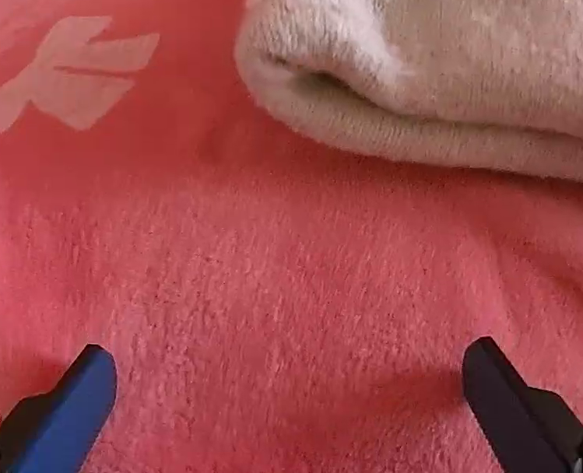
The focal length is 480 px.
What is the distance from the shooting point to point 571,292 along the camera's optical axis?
0.125 meters

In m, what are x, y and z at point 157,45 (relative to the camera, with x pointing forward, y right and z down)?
(0.205, -0.063, -0.089)

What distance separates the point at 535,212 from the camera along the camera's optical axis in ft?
0.465

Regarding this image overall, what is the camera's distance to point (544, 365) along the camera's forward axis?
0.375ft

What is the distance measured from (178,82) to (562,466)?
0.611 ft

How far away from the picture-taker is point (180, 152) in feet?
0.535

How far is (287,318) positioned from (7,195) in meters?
0.109

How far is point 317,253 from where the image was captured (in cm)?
13.6

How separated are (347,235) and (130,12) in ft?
0.594

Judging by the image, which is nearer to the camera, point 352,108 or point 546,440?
point 546,440

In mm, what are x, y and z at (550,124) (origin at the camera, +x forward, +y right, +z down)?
(131, 81, -34)

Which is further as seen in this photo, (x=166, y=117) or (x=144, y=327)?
(x=166, y=117)

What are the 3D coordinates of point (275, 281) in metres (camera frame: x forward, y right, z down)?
(0.131, -0.004, 0.012)

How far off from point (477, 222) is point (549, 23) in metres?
0.067

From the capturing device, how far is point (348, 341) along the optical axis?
120mm

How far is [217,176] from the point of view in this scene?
15.5cm

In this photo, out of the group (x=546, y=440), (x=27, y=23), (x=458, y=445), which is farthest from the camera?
(x=27, y=23)

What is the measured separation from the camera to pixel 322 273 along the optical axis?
0.132 meters

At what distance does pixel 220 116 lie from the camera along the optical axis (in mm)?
174

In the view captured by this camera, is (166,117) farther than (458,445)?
Yes

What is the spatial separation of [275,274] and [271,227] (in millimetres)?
16

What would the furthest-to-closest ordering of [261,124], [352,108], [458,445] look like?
[261,124] → [352,108] → [458,445]

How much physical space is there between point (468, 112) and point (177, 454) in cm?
12.4
